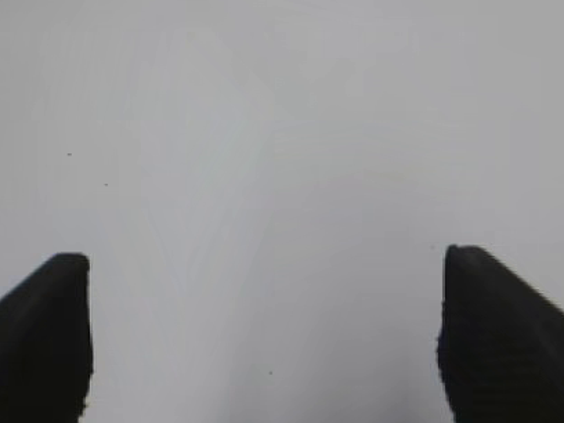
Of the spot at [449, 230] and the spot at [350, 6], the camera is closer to the spot at [449, 230].
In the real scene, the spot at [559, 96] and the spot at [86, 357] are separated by 385 millimetres, point to point.
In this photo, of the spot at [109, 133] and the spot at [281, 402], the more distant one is the spot at [109, 133].
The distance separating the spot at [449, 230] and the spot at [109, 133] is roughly 204 millimetres.
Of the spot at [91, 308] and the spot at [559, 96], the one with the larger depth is the spot at [559, 96].
